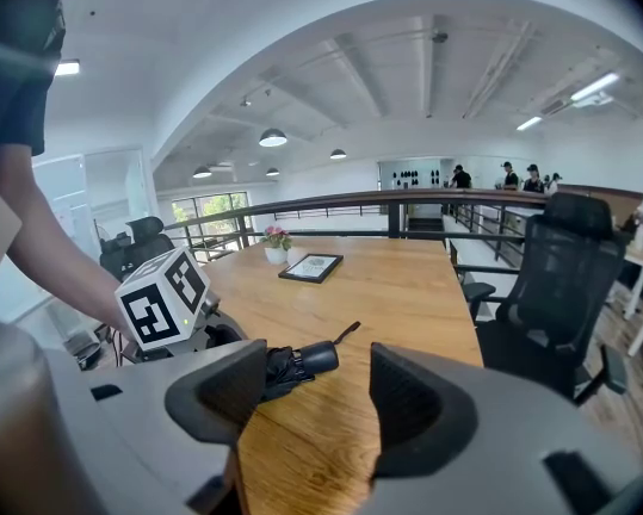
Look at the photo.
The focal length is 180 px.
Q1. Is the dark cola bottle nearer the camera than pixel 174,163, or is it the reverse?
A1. dark cola bottle not found

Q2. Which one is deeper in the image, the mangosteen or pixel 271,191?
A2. not in this picture

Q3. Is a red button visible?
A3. no

